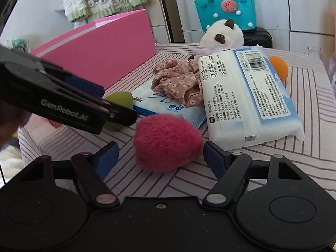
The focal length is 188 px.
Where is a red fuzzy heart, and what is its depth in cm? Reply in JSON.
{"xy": [167, 142], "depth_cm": 14.3}
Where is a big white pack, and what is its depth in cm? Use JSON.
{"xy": [246, 99], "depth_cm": 17.4}
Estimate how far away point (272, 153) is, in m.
0.145
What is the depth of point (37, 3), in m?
1.146
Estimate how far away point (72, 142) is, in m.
0.223
